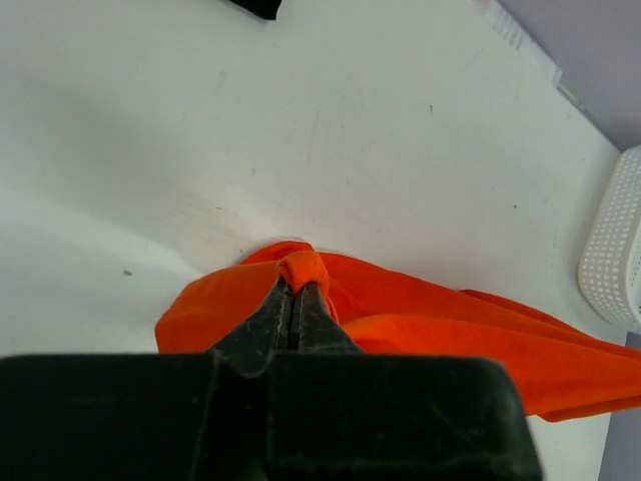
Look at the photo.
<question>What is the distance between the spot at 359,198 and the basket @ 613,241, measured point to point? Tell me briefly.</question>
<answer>I'd say 447 millimetres.</answer>
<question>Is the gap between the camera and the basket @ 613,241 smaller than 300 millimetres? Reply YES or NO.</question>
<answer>NO</answer>
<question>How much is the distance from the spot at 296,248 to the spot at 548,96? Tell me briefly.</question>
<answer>It comes to 505 millimetres.</answer>
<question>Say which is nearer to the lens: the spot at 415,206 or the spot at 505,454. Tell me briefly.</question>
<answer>The spot at 505,454 is closest.</answer>
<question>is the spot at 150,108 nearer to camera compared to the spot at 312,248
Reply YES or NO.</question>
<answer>YES</answer>
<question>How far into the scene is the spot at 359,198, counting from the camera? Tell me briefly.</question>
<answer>459 millimetres from the camera.</answer>
